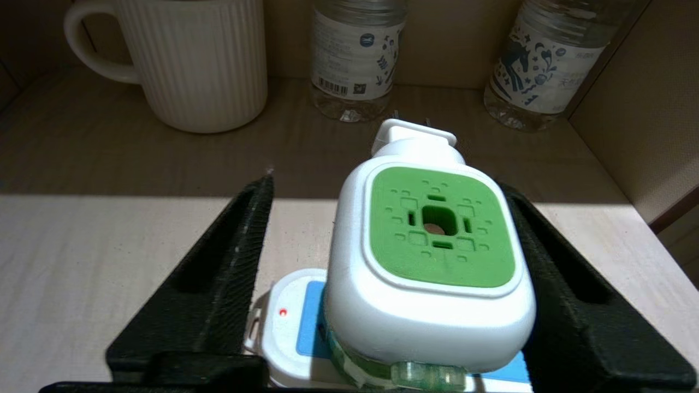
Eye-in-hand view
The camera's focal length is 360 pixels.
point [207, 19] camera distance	209mm
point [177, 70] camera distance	226mm
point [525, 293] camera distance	75mm
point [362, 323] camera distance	73mm
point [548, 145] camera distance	301mm
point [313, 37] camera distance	255mm
